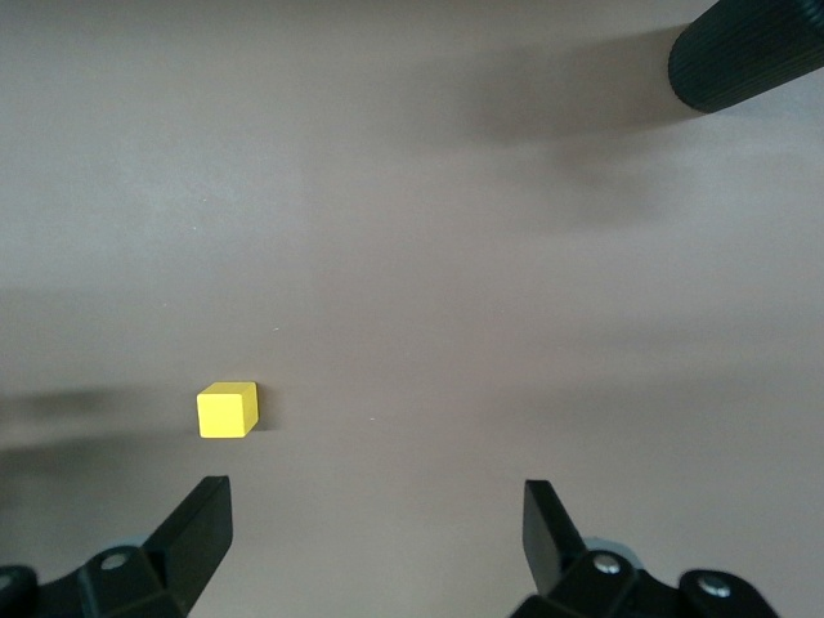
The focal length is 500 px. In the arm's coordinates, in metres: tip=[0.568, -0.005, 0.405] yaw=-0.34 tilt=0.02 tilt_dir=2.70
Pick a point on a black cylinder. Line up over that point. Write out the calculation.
Black cylinder: pixel (753, 53)
Going straight down, the gripper lands at: (409, 322)
Offset right in the picture: about 0.279 m
Offset up in the picture: about 0.232 m
Picture right, in the arm's axes = (cos(yaw), sin(yaw)) = (cos(-0.34), sin(-0.34)) = (0.943, -0.333)
Picture up, in the arm's axes = (-sin(yaw), cos(yaw)) = (0.333, 0.943)
Move = offset right * picture right + offset up * picture up = 0.279 * (0.943, -0.333) + 0.232 * (0.333, 0.943) = (0.340, 0.126) m
Target = tip + move = (0.568, -0.005) + (0.340, 0.126) = (0.908, 0.121) m
Distance to move = sqrt(0.340^2 + 0.126^2) = 0.363 m
Lined up before the move (within 0.02 m)? 0.363 >= 0.02, so no
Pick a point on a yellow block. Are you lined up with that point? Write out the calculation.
Yellow block: pixel (228, 410)
Going straight down, the gripper lands at: (409, 322)
Offset right in the picture: about -0.194 m
Offset up in the picture: about -0.085 m
Picture right, in the arm's axes = (cos(yaw), sin(yaw)) = (cos(-0.34), sin(-0.34)) = (0.943, -0.333)
Picture up, in the arm's axes = (-sin(yaw), cos(yaw)) = (0.333, 0.943)
Move = offset right * picture right + offset up * picture up = -0.194 * (0.943, -0.333) + (-0.085) * (0.333, 0.943) = (-0.211, -0.016) m
Target = tip + move = (0.568, -0.005) + (-0.211, -0.016) = (0.357, -0.021) m
Distance to move = sqrt((-0.211)^2 + (-0.016)^2) = 0.212 m
Lined up (within 0.02 m)? 0.212 >= 0.02, so no
